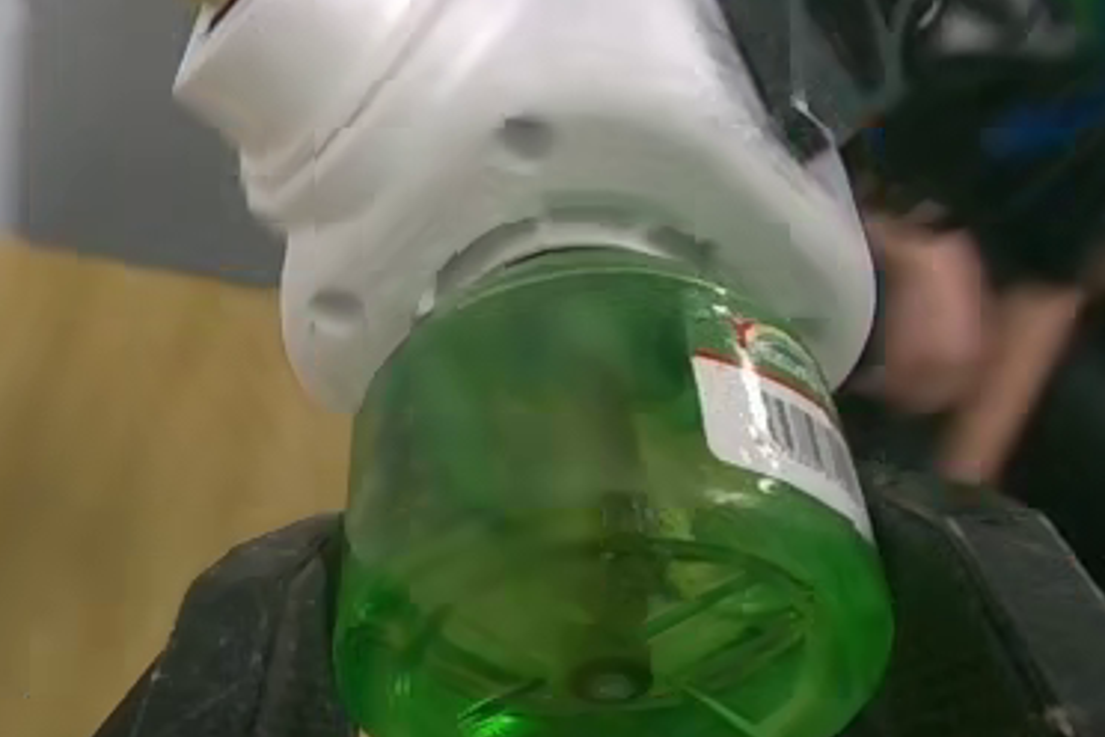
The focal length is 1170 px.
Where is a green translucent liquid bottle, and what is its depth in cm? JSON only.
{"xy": [613, 592], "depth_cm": 8.2}
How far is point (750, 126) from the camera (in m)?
0.101
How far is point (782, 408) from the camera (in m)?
0.087
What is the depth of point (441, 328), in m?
0.092
